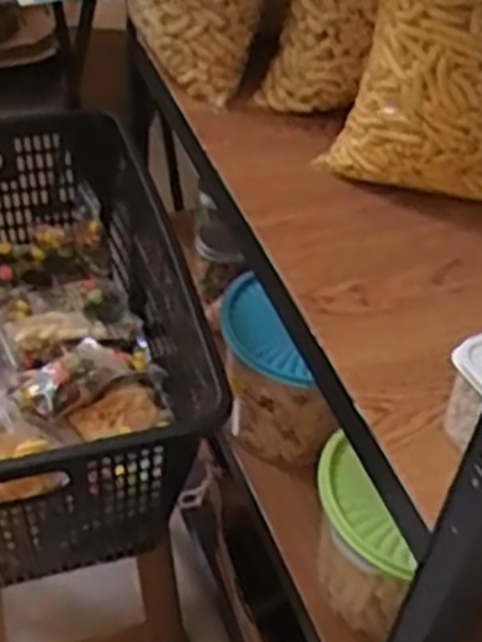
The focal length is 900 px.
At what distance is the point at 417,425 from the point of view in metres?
0.784

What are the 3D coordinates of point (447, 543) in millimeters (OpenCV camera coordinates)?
(155, 168, 684)

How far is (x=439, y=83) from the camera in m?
0.890

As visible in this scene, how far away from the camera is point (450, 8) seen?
33.48 inches

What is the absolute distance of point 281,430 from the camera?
1.130 meters

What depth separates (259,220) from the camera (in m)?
0.957

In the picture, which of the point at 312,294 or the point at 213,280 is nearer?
the point at 312,294

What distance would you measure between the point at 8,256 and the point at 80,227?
11.3cm

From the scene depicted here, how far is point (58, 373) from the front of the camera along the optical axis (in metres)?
0.991

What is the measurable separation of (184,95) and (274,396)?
0.390 m

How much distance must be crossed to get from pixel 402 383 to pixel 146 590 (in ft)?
2.218

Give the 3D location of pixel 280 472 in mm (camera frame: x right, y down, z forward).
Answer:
(50, 196, 1165)

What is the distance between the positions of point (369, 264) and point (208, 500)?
723mm

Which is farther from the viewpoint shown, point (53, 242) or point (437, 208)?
point (53, 242)

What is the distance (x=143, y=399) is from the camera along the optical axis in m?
1.035

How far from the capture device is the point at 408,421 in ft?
2.573

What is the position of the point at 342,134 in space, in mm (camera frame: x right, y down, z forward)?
(113, -208, 1004)

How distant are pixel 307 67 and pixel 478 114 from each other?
25.4 centimetres

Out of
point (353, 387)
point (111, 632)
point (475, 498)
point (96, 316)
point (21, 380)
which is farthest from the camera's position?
point (111, 632)

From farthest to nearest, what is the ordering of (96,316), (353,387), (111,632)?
(111,632) > (96,316) > (353,387)

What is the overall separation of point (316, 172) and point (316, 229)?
0.106 m

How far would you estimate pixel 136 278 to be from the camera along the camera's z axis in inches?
55.81

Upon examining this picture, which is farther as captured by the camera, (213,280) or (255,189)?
(213,280)
